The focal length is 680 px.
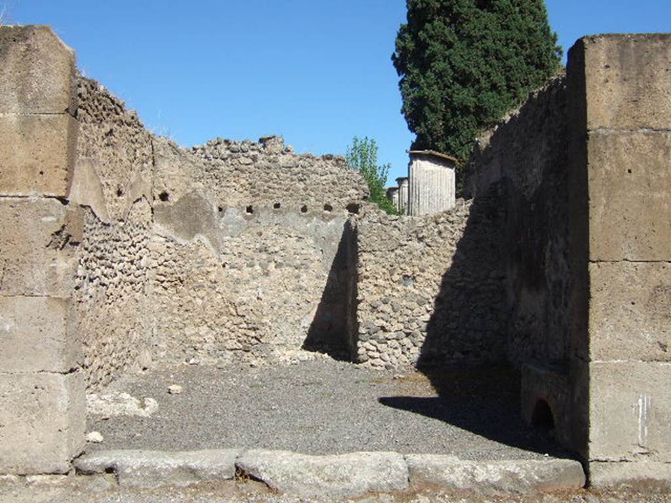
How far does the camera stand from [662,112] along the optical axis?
448 cm

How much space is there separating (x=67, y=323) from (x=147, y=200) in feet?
16.0

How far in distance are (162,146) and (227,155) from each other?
1132 mm

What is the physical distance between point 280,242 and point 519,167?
3730 mm

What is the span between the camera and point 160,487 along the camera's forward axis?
174 inches

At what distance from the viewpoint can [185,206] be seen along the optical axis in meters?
9.80

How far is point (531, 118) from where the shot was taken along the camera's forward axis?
26.4ft

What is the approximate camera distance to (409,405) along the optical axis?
6.87 metres

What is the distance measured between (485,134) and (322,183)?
8.53 ft

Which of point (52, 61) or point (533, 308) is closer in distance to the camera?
point (52, 61)

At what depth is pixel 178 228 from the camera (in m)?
9.77

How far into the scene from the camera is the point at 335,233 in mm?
10539

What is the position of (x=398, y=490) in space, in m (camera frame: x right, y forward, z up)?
(0.40, 4.34, -1.52)

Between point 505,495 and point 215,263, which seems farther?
point 215,263

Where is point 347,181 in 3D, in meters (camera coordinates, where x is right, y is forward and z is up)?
(0.19, 10.70, 1.10)

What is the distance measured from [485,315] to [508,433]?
3.62m

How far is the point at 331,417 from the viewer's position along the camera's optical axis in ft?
21.0

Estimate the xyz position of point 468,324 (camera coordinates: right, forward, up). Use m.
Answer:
(1.76, 9.05, -0.97)

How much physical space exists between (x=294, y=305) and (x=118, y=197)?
329cm

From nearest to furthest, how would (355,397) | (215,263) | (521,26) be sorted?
1. (355,397)
2. (215,263)
3. (521,26)

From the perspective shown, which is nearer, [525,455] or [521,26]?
[525,455]

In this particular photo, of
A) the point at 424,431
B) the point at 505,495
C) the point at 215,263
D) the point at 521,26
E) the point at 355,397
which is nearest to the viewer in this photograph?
the point at 505,495

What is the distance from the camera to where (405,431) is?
573 cm
